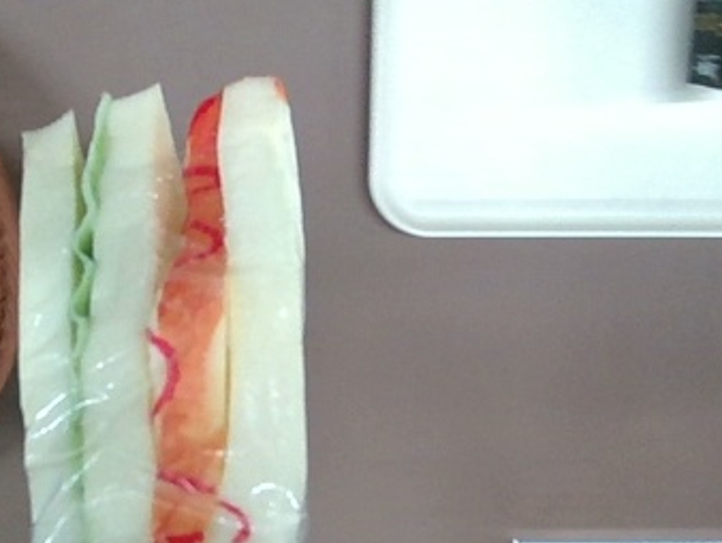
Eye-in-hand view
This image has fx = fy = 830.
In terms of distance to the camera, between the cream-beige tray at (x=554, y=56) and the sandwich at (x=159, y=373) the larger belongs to the cream-beige tray.
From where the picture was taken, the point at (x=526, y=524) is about 21.1 inches away.
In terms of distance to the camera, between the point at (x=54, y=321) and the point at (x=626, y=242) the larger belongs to the point at (x=626, y=242).
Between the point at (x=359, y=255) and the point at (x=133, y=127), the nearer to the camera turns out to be the point at (x=133, y=127).
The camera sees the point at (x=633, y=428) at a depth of 20.5 inches.
